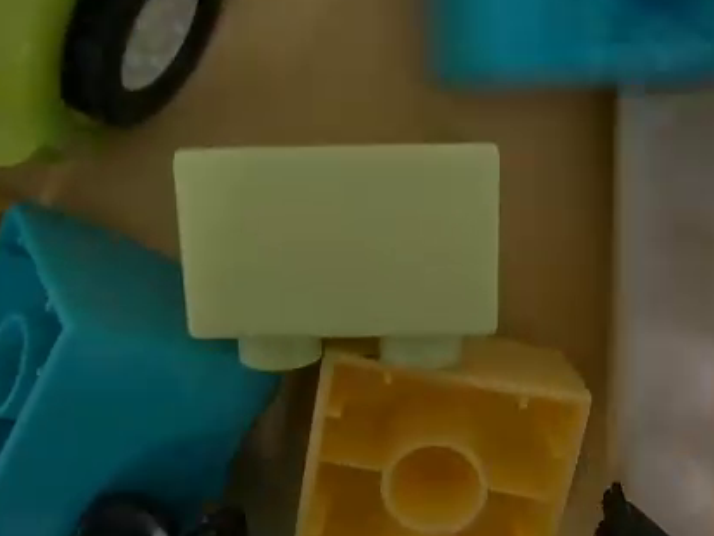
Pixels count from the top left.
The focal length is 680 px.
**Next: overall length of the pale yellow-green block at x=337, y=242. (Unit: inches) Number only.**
1.3

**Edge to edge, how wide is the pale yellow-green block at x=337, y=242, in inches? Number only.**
0.8

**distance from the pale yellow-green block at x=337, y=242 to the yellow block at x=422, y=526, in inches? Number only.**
1.5

